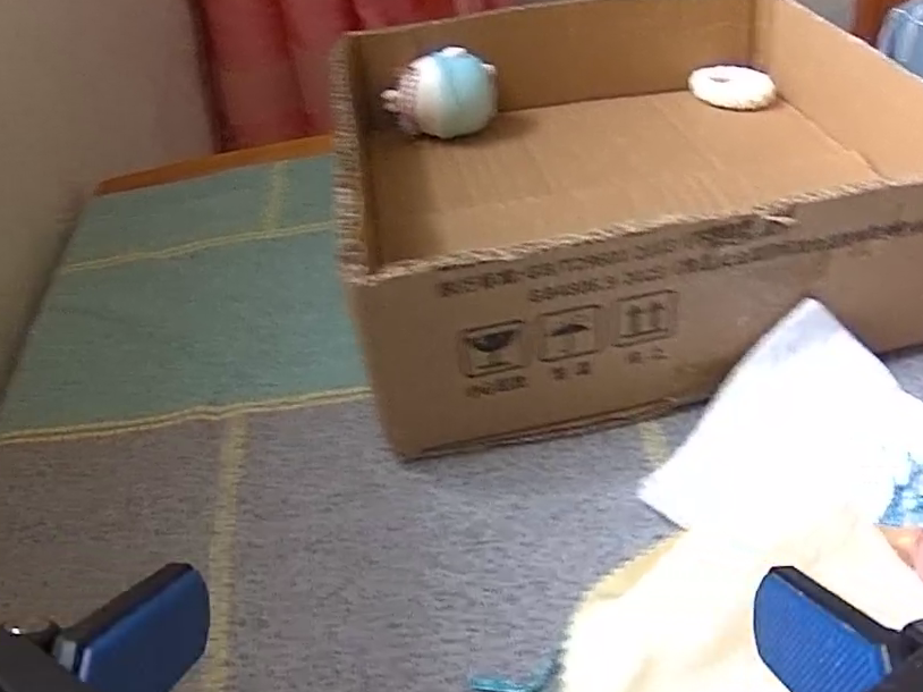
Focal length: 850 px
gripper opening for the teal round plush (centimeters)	6
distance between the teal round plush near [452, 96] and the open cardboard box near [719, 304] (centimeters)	21
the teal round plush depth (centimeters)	41
